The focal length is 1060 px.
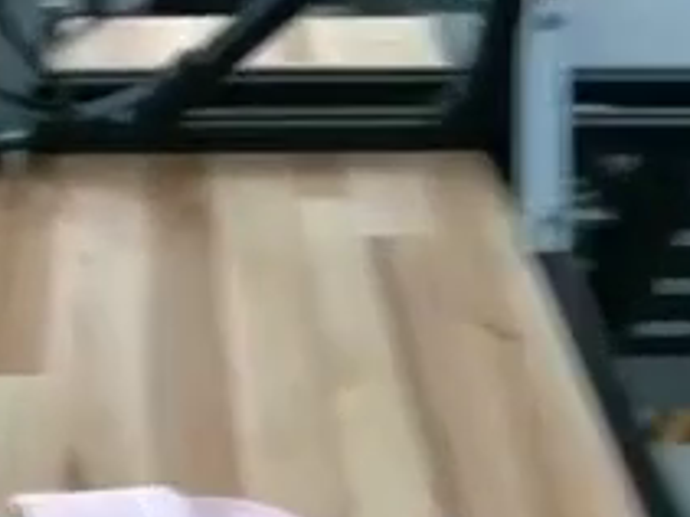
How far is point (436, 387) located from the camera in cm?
58.0

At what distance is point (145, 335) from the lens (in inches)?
22.83

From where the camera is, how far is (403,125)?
749 millimetres

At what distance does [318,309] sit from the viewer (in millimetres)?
618

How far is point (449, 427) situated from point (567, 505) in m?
0.069

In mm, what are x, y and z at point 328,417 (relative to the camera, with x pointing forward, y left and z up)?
(550, 9, -82)

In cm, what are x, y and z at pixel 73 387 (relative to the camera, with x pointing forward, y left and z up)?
(54.0, 14.2, -6.7)

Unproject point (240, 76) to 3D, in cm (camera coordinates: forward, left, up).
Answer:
(77.1, 7.6, 12.7)

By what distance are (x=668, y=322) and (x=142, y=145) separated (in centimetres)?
43.4

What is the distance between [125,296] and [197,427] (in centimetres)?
10.8

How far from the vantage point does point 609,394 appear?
0.593 meters

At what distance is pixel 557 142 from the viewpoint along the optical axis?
2.307 feet

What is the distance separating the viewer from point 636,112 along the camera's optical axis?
0.788 m

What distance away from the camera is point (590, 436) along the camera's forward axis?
0.567m

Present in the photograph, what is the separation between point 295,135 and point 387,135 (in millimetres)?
62

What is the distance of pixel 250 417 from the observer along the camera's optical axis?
54.2 centimetres
